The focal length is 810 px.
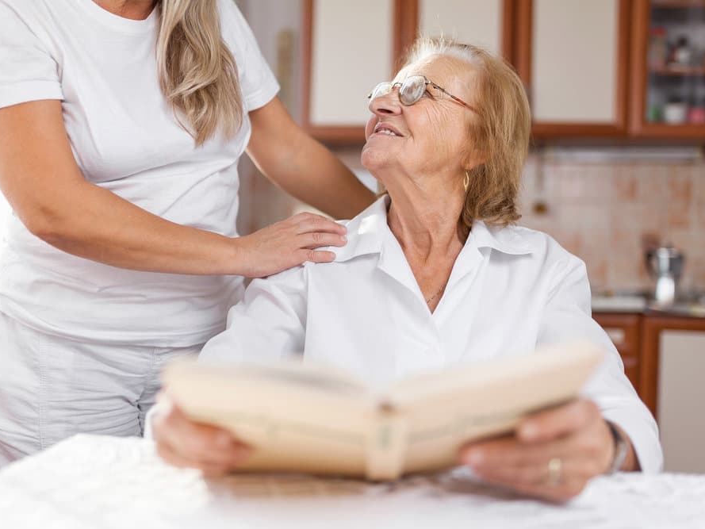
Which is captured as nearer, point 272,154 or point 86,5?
point 86,5

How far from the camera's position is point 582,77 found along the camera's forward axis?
3.34 meters

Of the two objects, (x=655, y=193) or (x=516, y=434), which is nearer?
(x=516, y=434)

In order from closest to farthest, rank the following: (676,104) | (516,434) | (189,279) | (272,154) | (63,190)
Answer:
(516,434)
(63,190)
(189,279)
(272,154)
(676,104)

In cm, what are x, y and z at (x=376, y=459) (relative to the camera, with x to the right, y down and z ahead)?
(2, 16, 68)

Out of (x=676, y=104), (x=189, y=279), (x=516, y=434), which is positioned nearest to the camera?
(x=516, y=434)

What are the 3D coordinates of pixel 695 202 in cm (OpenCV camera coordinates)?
(154, -28, 364)

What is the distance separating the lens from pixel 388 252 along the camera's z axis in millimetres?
1413

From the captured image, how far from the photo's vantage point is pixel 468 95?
1.47 metres

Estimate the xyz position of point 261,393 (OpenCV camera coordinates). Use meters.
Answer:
(-0.07, 0.10, 0.63)

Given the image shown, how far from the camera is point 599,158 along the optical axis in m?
3.63

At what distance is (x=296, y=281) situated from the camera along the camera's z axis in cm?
139

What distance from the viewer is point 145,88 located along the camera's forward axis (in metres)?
1.36

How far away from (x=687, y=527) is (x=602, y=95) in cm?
282

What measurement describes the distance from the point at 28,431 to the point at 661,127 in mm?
2796

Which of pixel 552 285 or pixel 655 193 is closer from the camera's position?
pixel 552 285

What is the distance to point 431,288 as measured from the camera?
1.45 metres

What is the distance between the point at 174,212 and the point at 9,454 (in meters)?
0.51

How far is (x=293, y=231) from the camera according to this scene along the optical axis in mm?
1373

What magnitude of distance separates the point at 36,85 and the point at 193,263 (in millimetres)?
354

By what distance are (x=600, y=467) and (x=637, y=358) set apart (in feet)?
7.95

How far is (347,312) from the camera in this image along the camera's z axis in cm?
138

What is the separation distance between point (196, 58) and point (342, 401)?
3.13 feet
